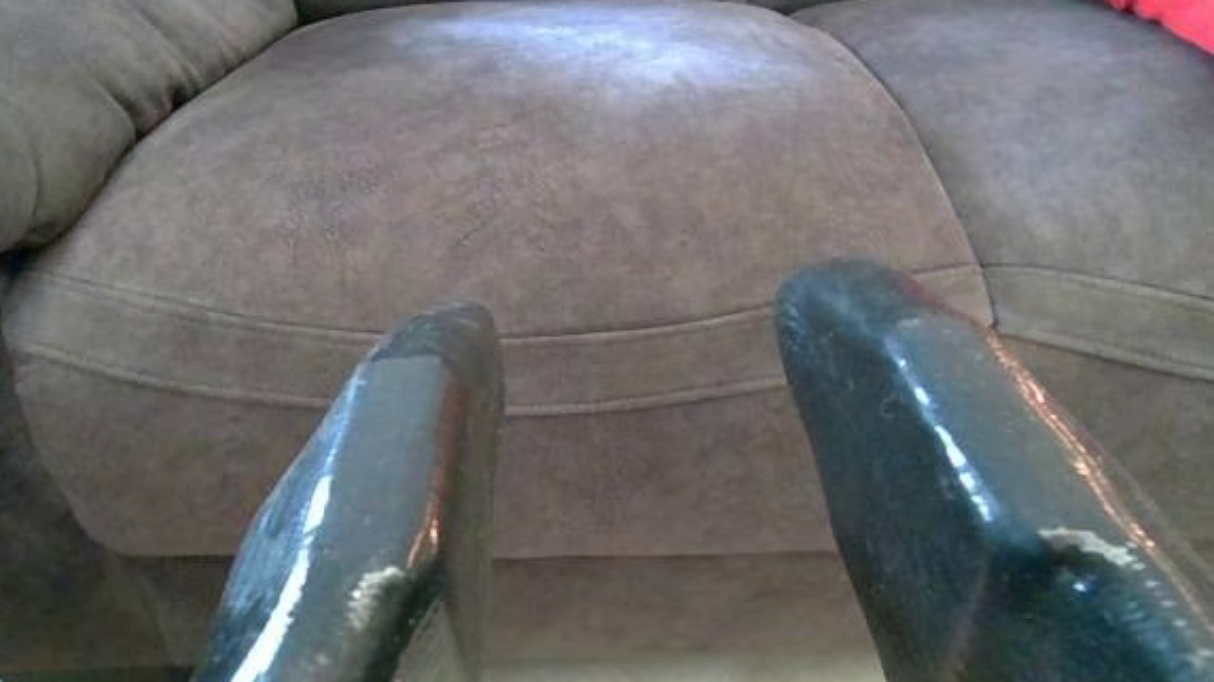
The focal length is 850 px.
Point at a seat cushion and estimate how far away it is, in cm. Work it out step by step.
Position in the image: (611, 172)
Opposite edges: (17, 286), (976, 272)
Span in pixels = √((976 - 17)² + (286 - 272)²) = 959 px
True span ≈ 48.9 cm
Distance from the camera = focal length · true span / span in pixels = 850 · 48.9 / 959 = 43.3 cm
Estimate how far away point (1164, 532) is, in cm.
6.2
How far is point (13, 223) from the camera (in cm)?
40.1
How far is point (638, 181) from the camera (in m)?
0.455
